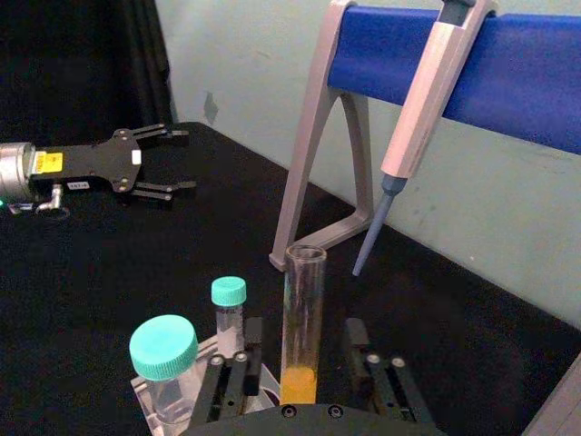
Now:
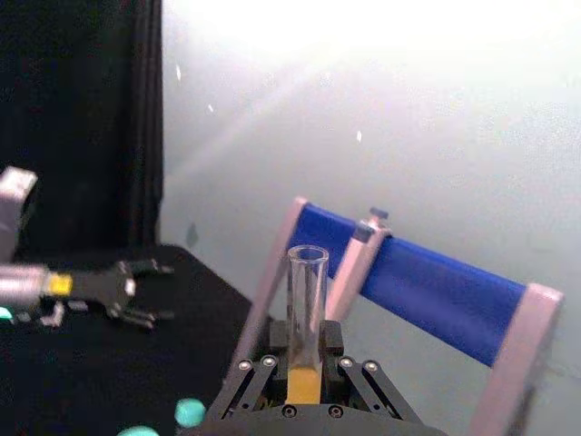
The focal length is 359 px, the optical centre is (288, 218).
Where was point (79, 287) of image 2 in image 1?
[74, 164]
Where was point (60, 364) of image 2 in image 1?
[86, 252]
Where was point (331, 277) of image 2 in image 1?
[396, 102]
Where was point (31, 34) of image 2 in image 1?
out of view
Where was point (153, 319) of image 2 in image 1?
[171, 190]
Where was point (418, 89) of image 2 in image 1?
out of view
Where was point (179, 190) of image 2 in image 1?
[185, 53]
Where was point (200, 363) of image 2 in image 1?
[238, 238]
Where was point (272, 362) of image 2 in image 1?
on the gripper
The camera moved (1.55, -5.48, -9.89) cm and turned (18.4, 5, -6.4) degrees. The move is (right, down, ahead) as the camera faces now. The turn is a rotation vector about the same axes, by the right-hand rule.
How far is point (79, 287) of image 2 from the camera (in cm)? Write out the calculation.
In image 1: (74, 164)
Lens distortion: small
Corrected for the turn = (74, 164) rotated by (-18.4, -5, 6.4) degrees = (32, 254)
Parallax in x = 32 - 79 = -47 px
Pixels from centre = 32 - 288 = -256 px
Depth = (focal length · move right - pixels from centre · move ahead) / parallax = (359 · 1.55 - (-256) · (-9.89)) / (-47) = (556.45 - 2531.84) / (-47) = -1975.39 / (-47) = 42.0 cm
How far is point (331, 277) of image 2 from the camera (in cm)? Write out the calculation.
In image 1: (396, 102)
Lens distortion: small
Corrected for the turn = (396, 102) rotated by (-18.4, -5, 6.4) degrees = (364, 232)
Parallax in y = 232 - 277 = -45 px
Pixels from centre = 232 - 218 = 14 px
Depth = (focal length · move down - pixels from centre · move ahead) / parallax = (359 · (-5.48) - 14 · (-9.89)) / (-45) = (-1967.32 - (-138.46)) / (-45) = -1828.86 / (-45) = 40.6 cm
